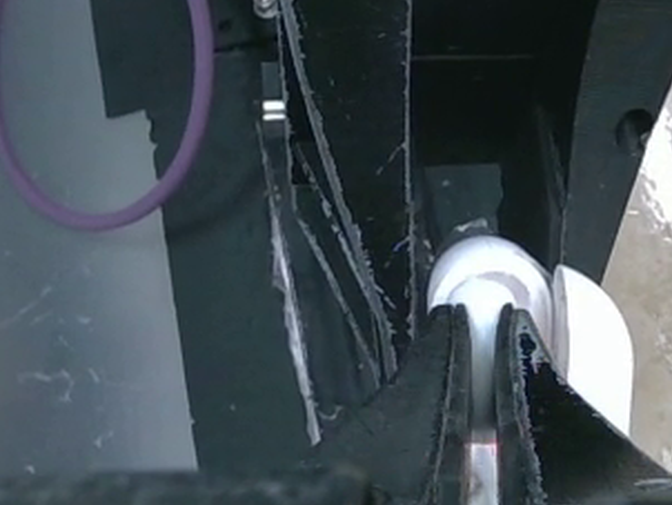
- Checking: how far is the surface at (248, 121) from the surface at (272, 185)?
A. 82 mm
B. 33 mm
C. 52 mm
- B
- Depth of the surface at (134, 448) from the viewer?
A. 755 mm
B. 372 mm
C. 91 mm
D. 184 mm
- B
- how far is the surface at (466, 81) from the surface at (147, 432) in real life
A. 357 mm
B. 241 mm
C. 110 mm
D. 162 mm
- B
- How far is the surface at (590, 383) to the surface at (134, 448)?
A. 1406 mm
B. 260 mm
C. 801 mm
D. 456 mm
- B
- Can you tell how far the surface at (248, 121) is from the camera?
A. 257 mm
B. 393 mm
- B
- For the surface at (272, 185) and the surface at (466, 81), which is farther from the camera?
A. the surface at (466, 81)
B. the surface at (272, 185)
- B
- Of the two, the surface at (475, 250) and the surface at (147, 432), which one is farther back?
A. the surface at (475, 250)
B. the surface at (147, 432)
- B
